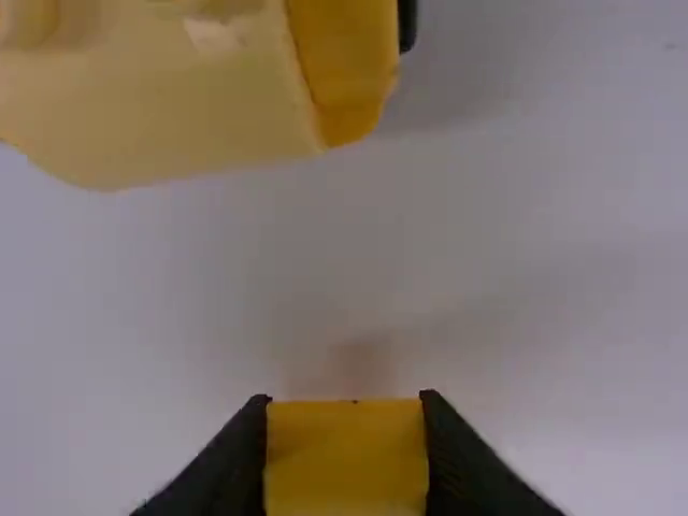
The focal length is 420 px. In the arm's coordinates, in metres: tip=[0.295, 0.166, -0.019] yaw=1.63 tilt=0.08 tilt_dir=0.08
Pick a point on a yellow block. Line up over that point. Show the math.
Yellow block: pixel (346, 473)
Where the gripper would land: (348, 417)
Gap right in the image ≈ -0.001 m
Gap up in the image ≈ 0.005 m (measured parallel to the ground, though from here the point appears below the landing spot)
Image right, in the arm's axes = (cos(yaw), sin(yaw)) = (cos(1.63), sin(1.63)) = (-0.059, 0.998)
Image up, in the arm's axes = (-sin(yaw), cos(yaw)) = (-0.998, -0.059)
Move = gap right × image right + gap up × image up = -0.001 × (-0.059, 0.998) + 0.005 × (-0.998, -0.059) = (-0.005, -0.001) m
Target = tip + move = (0.295, 0.166) + (-0.005, -0.001) = (0.290, 0.165) m
Length of the move = √((-0.005)² + (-0.001)²) = 0.005 m
Lined up to begin with (within 0.02 m)? 0.005 < 0.02, so yes
